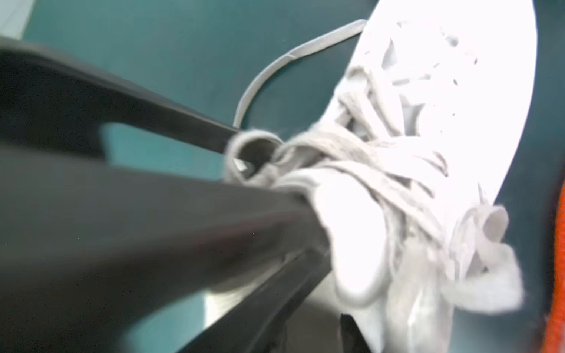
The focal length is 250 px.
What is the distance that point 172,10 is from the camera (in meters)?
0.29

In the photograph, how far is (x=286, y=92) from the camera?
0.21m

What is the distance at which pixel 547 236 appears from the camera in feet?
0.42

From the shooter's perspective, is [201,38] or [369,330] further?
[201,38]

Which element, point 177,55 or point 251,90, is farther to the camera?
point 177,55

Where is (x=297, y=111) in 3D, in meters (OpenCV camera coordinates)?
(0.014, -0.048, 0.205)

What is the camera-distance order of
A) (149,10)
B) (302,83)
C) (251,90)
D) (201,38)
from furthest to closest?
(149,10), (201,38), (251,90), (302,83)

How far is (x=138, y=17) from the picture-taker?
1.019 ft

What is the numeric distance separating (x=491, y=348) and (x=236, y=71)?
0.27m

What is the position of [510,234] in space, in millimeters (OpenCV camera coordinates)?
(134, 32, 134)

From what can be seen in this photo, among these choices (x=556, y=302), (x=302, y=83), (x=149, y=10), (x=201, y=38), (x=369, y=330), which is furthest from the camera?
(x=149, y=10)

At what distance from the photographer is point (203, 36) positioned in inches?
10.37

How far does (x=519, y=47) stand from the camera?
0.411 ft

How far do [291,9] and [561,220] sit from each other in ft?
0.78

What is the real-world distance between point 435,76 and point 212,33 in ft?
0.71

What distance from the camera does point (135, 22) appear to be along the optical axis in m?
0.31

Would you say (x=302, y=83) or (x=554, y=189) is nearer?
(x=554, y=189)

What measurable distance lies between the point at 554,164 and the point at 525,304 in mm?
77

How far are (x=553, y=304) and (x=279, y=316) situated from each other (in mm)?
157

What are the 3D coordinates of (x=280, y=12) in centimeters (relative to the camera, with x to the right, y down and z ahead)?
(0.0, -13.5, 22.9)

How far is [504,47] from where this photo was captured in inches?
4.92

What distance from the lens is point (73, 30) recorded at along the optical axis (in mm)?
362

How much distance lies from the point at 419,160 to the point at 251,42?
0.20 metres
